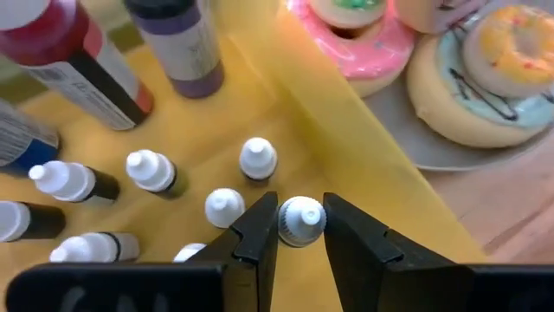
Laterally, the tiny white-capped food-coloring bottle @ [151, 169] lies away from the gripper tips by seven centimetres left.
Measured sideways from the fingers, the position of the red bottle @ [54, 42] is nine centimetres left.
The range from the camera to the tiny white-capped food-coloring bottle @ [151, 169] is twelve centimetres.
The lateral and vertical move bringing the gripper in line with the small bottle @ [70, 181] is ten centimetres left and zero centimetres up.
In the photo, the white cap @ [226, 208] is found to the left of the gripper.
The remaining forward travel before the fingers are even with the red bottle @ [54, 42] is one centimetre.
